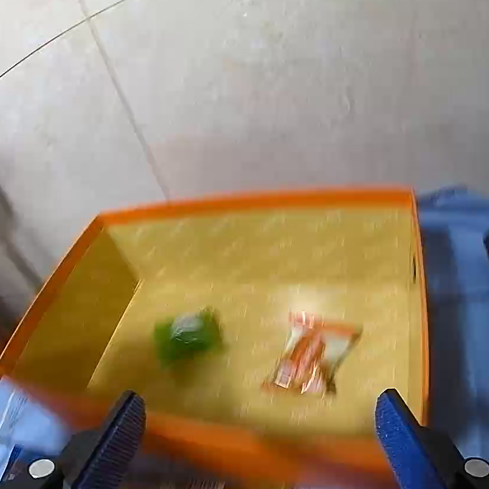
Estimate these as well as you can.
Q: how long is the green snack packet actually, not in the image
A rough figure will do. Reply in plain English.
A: In the real world, the longest dimension of the green snack packet is about 0.07 meters.
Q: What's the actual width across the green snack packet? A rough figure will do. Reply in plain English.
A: The green snack packet measures 0.04 meters across.
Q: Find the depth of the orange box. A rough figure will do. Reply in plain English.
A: Along the camera's viewing axis, the orange box is 0.35 meters out.
